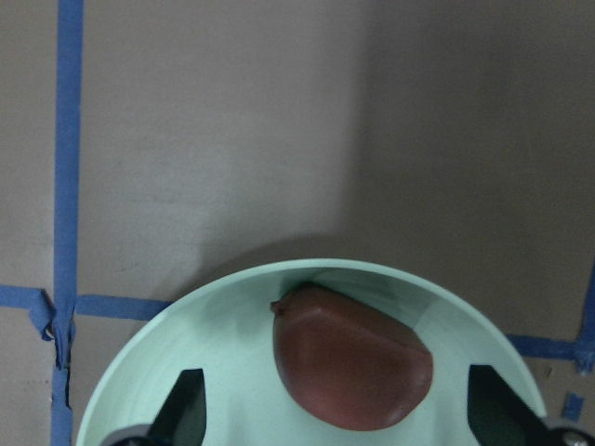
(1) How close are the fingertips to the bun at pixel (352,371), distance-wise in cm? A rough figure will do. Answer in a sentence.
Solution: The fingertips are 1cm from the bun at pixel (352,371).
